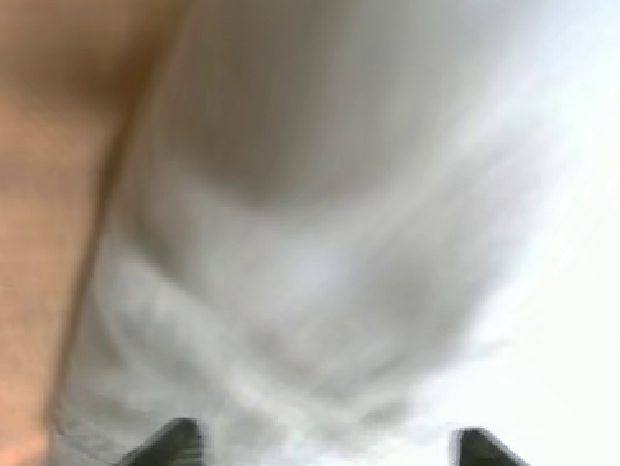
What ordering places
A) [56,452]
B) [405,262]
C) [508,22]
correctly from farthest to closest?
[56,452]
[405,262]
[508,22]

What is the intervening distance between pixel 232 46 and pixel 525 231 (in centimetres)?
9.1

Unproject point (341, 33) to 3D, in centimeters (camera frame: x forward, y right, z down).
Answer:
(12.3, 0.7, -4.5)

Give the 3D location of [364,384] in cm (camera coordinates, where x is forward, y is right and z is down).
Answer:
(16.7, 1.7, 4.8)

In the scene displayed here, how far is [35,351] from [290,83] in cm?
10.3

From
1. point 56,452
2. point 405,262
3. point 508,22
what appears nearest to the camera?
point 508,22

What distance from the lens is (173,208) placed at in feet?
0.450

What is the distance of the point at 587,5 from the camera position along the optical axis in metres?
0.125

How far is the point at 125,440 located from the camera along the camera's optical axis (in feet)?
0.554

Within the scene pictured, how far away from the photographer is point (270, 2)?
0.390ft

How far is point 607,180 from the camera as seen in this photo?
14.3 cm

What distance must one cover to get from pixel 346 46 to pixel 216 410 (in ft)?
0.371

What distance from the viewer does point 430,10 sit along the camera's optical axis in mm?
122

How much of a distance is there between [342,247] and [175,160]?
4.9 centimetres

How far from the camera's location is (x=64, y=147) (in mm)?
128

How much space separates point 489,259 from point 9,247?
128mm

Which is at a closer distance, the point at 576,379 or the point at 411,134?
the point at 411,134

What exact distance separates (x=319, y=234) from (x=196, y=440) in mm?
68

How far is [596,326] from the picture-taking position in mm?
165

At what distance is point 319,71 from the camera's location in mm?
126

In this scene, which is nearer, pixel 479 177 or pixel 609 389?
pixel 479 177

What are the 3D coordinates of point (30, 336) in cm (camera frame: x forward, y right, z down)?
(14.9, -7.7, 2.9)

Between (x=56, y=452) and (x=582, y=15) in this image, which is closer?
(x=582, y=15)
